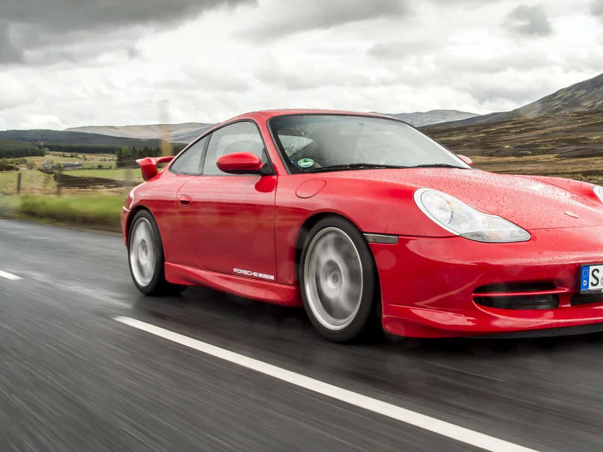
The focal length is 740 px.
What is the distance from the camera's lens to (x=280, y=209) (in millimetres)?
4188

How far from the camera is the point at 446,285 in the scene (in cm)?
339

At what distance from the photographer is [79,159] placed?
58250mm

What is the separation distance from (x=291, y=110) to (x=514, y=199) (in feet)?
5.86

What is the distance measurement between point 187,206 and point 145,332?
3.44ft

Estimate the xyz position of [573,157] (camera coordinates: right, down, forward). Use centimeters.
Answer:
(1252, -316, 3354)

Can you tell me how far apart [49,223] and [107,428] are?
44.9 ft

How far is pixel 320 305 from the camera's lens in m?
4.04

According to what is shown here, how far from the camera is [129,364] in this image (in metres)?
3.65

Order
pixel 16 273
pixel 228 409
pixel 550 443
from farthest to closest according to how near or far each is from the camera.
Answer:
pixel 16 273
pixel 228 409
pixel 550 443

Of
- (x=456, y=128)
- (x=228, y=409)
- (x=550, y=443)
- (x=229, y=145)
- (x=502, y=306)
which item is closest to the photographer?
(x=550, y=443)

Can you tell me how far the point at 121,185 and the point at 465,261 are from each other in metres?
12.4

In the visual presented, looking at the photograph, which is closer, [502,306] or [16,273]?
[502,306]

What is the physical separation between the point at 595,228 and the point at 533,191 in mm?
461

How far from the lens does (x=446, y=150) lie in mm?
5178

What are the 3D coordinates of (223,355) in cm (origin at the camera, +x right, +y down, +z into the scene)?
(-40, 66, 377)

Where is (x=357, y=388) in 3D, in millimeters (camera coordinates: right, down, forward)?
(240, 693, 3126)

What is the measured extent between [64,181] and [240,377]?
1092 inches

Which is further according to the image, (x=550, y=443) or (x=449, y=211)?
(x=449, y=211)

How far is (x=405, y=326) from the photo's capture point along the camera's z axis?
353 centimetres

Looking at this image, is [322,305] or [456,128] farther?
[456,128]

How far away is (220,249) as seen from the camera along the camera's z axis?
15.6 ft

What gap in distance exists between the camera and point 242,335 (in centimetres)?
423
